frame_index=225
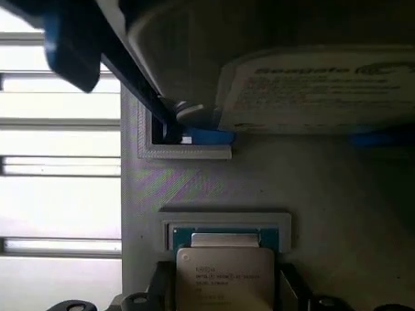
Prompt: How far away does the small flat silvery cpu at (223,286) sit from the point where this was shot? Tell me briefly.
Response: Estimated at 15.0 cm.

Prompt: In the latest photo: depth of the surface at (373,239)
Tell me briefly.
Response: Estimated at 16.4 cm.

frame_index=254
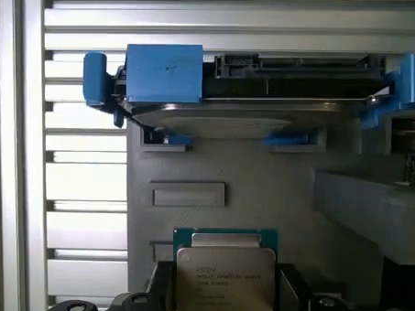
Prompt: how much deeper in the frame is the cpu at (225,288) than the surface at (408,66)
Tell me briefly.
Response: 2.1 cm more distance.

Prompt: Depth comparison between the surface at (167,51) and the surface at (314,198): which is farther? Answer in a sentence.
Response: I'd go with the surface at (314,198).

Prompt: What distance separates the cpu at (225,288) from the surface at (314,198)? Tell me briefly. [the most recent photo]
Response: Best guess: 15.5 cm.

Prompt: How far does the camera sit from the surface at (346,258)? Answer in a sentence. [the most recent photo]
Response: I'd say 27.7 cm.

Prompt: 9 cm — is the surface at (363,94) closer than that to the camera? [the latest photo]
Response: No.

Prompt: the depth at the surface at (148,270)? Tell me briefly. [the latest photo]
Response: Around 27.2 cm.

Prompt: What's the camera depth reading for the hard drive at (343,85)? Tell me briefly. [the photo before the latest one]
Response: Roughly 6.2 cm from the viewpoint.

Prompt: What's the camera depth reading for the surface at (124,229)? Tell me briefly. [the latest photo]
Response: Depth: 28.5 cm.

